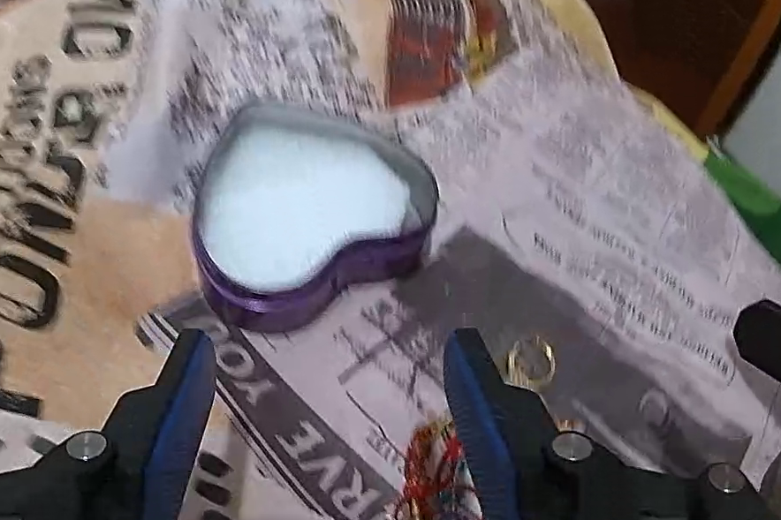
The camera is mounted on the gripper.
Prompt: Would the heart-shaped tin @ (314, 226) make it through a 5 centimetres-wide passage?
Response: nope

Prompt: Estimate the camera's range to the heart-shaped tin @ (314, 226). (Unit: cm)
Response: The heart-shaped tin @ (314, 226) sits 21.0 centimetres from the camera.

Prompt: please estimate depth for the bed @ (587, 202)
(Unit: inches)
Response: The bed @ (587, 202) sits 10.1 inches from the camera.

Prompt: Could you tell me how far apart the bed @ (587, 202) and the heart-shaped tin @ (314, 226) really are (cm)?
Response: The straight-line distance between the bed @ (587, 202) and the heart-shaped tin @ (314, 226) is 14.4 centimetres.

